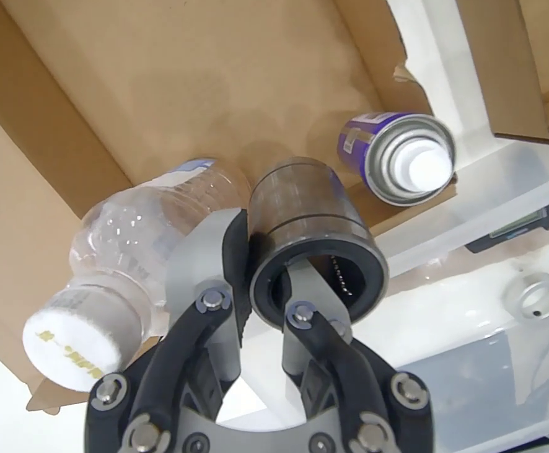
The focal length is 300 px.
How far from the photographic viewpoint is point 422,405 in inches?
2.72

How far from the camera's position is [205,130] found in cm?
23.0

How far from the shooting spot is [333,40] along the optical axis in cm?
20.4

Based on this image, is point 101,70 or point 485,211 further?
point 101,70

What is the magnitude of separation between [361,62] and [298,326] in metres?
0.195

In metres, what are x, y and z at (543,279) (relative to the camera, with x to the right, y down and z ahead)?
(0.237, 0.046, 0.251)

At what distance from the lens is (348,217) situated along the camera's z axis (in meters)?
0.118

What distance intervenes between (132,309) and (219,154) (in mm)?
168

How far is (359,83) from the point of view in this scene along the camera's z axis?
0.213 metres

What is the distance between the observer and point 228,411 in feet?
1.133

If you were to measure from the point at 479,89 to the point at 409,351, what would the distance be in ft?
0.802

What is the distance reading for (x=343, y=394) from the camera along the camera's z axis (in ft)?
0.222

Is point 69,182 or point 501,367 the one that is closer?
point 69,182

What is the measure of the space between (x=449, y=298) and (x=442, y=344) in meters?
0.057

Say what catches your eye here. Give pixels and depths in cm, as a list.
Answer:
- spray can (400, 158): 12.9 cm
- linear bearing (302, 207): 12.1 cm
- shaft collar (535, 295): 26.1 cm
- plastic bottle (141, 237): 11.2 cm

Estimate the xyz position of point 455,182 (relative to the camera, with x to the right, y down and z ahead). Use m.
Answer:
(0.107, -0.026, 0.175)

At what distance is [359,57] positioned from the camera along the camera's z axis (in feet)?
0.680

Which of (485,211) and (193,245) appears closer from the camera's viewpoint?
(193,245)
